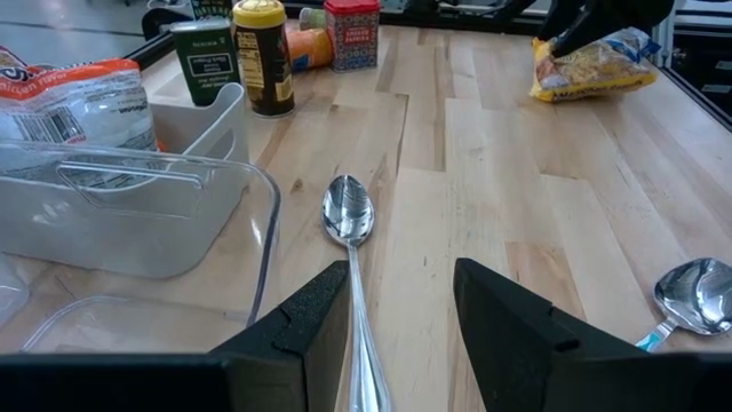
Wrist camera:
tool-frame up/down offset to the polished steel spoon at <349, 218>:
Down: 4 cm.
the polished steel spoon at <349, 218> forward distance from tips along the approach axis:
16 cm.
